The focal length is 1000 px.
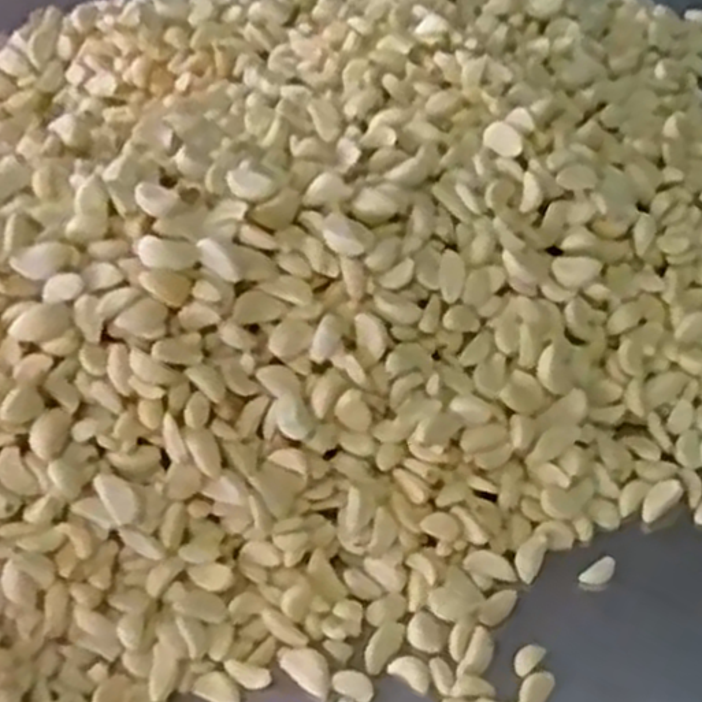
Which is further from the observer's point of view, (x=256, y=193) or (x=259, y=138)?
(x=259, y=138)

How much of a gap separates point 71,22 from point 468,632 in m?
0.531

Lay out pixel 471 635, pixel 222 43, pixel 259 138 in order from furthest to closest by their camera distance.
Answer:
pixel 222 43, pixel 259 138, pixel 471 635

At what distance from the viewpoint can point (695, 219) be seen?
1.912 feet

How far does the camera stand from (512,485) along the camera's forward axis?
52.9cm

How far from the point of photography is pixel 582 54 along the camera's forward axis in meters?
0.649

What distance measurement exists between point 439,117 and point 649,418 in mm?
211

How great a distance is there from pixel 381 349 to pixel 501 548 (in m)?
0.123

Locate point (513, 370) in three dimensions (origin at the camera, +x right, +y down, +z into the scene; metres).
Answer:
(0.089, 0.010, 0.542)

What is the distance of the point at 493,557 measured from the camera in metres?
0.523

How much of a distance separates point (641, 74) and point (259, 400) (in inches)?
13.36

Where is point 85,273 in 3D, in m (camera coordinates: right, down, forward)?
(-0.125, -0.036, 0.524)

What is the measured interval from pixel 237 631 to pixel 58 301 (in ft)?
0.612

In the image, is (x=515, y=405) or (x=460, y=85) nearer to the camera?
(x=515, y=405)

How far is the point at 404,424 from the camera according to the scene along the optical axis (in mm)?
520

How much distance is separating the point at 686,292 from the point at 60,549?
36.6 cm

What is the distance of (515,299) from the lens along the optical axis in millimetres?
550

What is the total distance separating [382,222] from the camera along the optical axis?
54.4 centimetres

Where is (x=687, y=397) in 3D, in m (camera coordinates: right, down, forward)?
(0.192, 0.026, 0.552)

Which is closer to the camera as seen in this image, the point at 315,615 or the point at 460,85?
the point at 315,615

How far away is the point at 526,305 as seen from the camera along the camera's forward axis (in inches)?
21.35

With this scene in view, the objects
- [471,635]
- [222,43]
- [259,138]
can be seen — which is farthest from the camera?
[222,43]

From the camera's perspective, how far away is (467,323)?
0.548m
